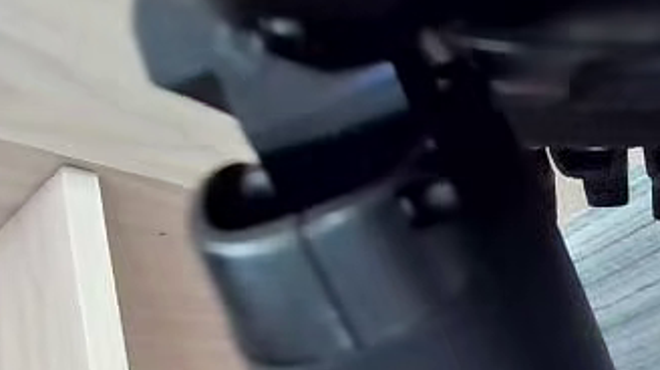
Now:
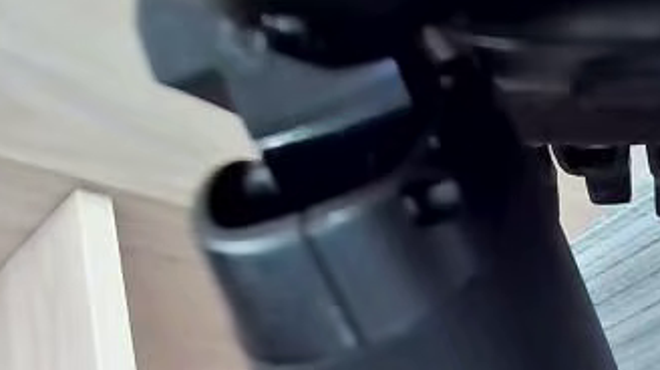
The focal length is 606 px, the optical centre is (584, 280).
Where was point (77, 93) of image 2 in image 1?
[60, 71]
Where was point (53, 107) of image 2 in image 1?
[35, 85]
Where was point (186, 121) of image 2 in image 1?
[175, 99]
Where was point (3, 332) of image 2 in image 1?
out of view
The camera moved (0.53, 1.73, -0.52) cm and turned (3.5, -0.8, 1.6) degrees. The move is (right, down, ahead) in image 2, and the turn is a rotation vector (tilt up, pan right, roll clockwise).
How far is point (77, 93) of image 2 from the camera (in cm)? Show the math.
Same point in image 1: (60, 71)
Lens distortion: small
Corrected for the turn = (60, 71) rotated by (-3.5, 0.8, -1.6) degrees = (79, 128)
Shift in y = 128 - 93 = 35 px
Pixels from centre = 128 - 280 = -152 px
Depth = (focal length * move down - pixels from centre * move ahead) / shift = (606 * 1.73 - (-152) * (-0.52)) / 35 = (1048.38 - 79.04) / 35 = 969.34 / 35 = 27.7 cm
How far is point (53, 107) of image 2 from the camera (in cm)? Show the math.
Same point in image 1: (35, 85)
Lens distortion: small
Corrected for the turn = (35, 85) rotated by (-3.5, 0.8, -1.6) degrees = (55, 142)
Shift in y = 142 - 107 = 35 px
Pixels from centre = 142 - 280 = -138 px
Depth = (focal length * move down - pixels from centre * move ahead) / shift = (606 * 1.73 - (-138) * (-0.52)) / 35 = (1048.38 - 71.76) / 35 = 976.62 / 35 = 27.9 cm
